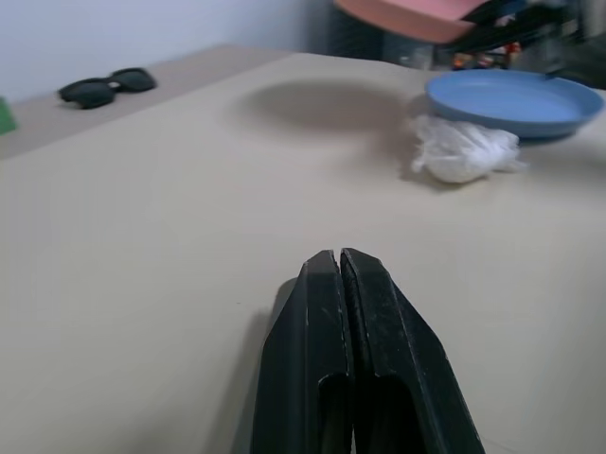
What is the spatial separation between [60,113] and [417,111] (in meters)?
0.467

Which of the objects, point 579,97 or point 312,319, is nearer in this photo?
point 312,319

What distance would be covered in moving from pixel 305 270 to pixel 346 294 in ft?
0.035

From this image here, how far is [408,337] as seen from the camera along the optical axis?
6.3 cm

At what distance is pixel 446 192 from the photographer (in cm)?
29.9

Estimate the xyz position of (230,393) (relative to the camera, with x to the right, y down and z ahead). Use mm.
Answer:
(-33, 75, 169)

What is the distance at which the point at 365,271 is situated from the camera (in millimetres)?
76

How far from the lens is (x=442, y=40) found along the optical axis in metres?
0.322

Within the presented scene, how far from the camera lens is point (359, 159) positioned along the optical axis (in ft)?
1.142

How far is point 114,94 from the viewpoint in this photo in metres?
0.553

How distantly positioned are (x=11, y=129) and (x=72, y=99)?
83 millimetres

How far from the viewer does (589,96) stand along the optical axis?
41.9 cm

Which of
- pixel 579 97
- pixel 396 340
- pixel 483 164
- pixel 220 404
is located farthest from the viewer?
pixel 579 97

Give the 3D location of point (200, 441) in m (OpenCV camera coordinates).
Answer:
(-0.042, 0.087, 0.152)

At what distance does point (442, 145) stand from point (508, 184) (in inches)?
2.55

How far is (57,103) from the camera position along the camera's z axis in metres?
0.529

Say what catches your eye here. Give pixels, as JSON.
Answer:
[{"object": "light blue plate", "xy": [511, 99]}]

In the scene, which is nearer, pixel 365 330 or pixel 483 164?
pixel 365 330
